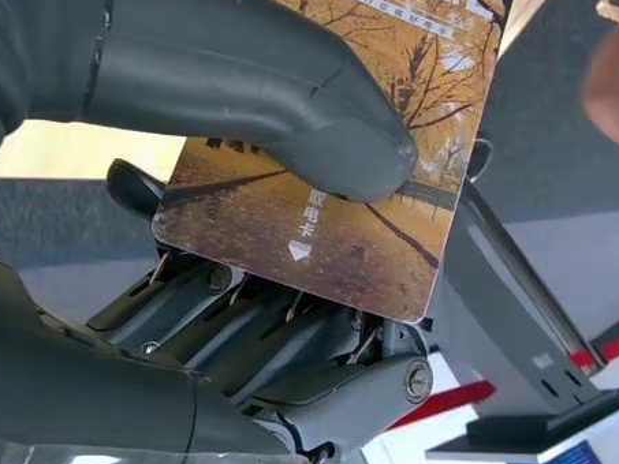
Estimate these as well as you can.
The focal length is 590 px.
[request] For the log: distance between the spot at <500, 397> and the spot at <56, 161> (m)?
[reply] ~1.17 m
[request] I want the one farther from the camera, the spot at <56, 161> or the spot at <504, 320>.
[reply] The spot at <504, 320>
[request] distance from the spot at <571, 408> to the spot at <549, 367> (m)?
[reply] ~0.12 m
